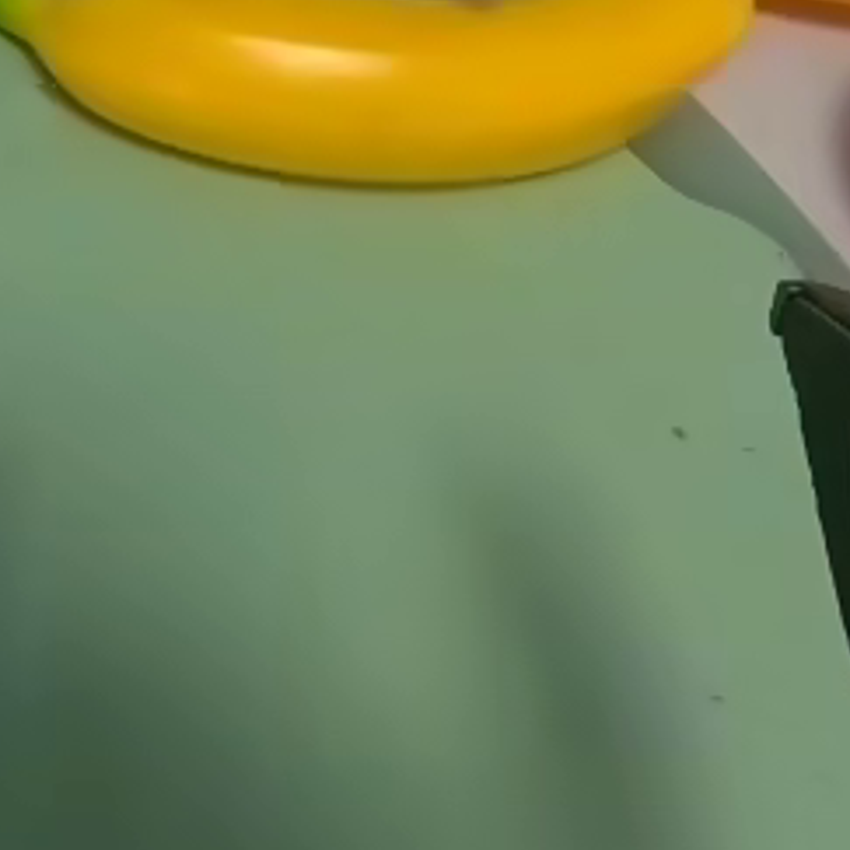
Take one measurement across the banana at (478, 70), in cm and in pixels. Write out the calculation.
Physical size ≈ 12.9 cm
Edges: (56, 81), (713, 64)
Size in the image = √((713 − 56)² + (81 − 64)²) = 657 px
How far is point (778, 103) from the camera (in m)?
0.31
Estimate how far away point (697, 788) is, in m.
0.18
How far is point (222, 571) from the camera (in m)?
0.19
